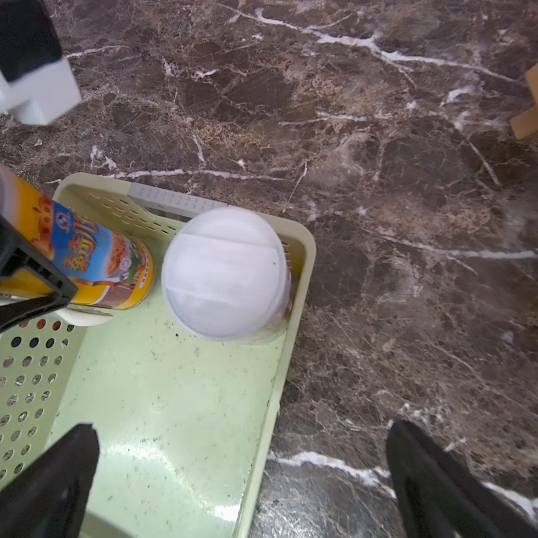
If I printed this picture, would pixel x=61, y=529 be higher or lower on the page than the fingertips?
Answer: Lower
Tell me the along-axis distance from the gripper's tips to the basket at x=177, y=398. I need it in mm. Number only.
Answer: 128
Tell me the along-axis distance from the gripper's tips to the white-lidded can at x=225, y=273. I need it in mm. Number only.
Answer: 74
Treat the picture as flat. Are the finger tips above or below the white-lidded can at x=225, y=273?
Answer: Below
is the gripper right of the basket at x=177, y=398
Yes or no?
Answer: Yes
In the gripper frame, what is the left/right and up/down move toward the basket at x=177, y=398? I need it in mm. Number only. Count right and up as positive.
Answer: [-55, -126]
